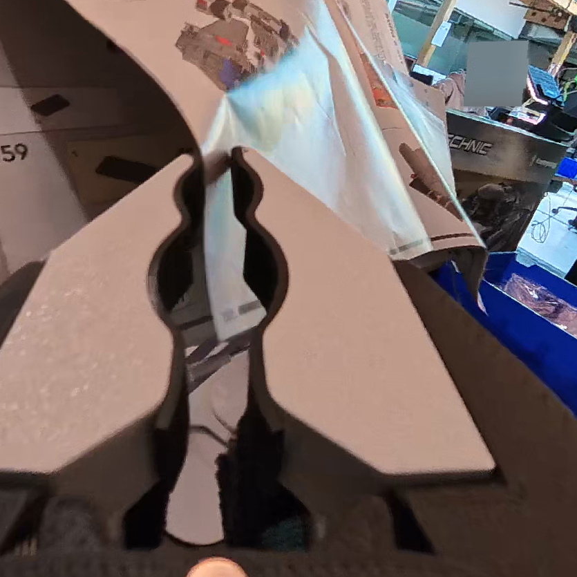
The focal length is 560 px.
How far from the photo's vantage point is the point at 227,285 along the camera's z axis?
0.512 feet

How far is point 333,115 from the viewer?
232 mm

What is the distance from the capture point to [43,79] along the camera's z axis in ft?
0.60

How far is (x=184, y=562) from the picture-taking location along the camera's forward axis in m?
0.06

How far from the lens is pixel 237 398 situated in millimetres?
465

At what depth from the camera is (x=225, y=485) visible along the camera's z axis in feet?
1.26

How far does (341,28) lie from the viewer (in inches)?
14.60

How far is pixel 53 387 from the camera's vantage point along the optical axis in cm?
7.2
